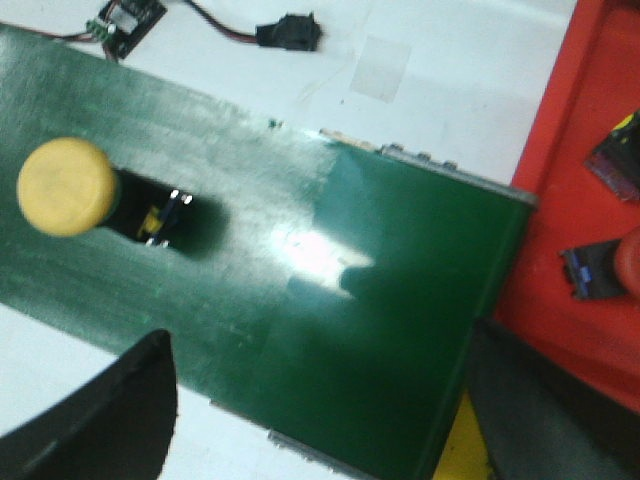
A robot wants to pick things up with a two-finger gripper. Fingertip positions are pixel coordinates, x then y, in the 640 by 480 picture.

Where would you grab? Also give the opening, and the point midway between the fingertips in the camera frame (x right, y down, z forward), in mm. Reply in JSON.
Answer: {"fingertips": [[87, 265], [128, 132]], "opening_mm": 59, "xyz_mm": [-89, -13, 211]}

